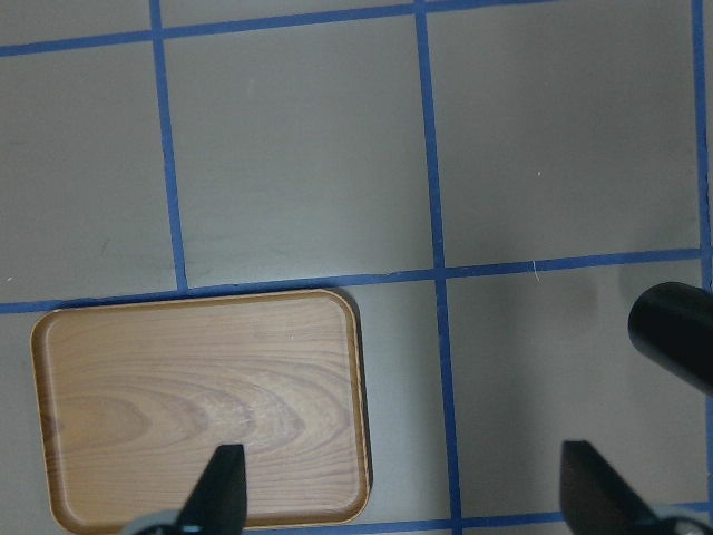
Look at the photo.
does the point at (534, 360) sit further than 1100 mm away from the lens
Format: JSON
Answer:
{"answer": false}
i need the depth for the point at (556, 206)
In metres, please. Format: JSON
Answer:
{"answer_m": 0.474}
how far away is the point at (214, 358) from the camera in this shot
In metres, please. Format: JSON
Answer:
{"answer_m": 0.492}
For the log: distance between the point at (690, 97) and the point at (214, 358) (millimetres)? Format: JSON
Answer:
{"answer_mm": 500}
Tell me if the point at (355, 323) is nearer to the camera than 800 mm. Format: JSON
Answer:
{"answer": true}
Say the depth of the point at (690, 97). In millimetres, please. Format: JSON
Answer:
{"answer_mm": 464}
